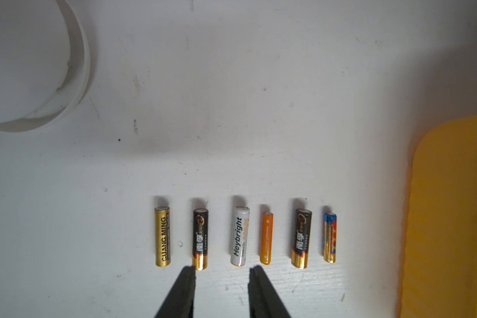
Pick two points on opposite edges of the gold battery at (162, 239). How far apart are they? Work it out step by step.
True size ~ 5.1 cm
Endpoints: (162, 206), (163, 266)
Apparent size = sqrt((163 - 162)**2 + (266 - 206)**2) = 60 px
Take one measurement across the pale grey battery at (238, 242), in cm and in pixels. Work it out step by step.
True size ~ 5.0 cm
Endpoints: (236, 265), (242, 207)
Apparent size = sqrt((242 - 236)**2 + (265 - 207)**2) = 58 px
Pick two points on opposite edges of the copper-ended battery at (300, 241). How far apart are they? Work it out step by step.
True size ~ 5.1 cm
Endpoints: (298, 267), (303, 209)
Apparent size = sqrt((303 - 298)**2 + (267 - 209)**2) = 58 px
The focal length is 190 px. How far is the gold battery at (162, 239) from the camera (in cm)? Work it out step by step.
Depth = focal length * true size / apparent size = 190 * 5.1 / 60 = 16.1 cm
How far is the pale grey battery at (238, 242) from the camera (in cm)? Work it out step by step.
Depth = focal length * true size / apparent size = 190 * 5.0 / 58 = 16.4 cm
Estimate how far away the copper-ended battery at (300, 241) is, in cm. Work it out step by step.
Depth = focal length * true size / apparent size = 190 * 5.1 / 58 = 16.7 cm
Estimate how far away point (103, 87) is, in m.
0.175
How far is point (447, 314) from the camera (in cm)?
13.7
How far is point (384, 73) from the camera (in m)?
0.184
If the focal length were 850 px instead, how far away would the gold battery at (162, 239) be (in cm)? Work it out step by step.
Depth = focal length * true size / apparent size = 850 * 5.1 / 60 = 72.2 cm
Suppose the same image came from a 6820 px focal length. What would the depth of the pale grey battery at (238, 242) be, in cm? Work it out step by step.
Depth = focal length * true size / apparent size = 6820 * 5.0 / 58 = 587.9 cm
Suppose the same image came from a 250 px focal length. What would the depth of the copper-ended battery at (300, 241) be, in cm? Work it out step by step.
Depth = focal length * true size / apparent size = 250 * 5.1 / 58 = 22.0 cm
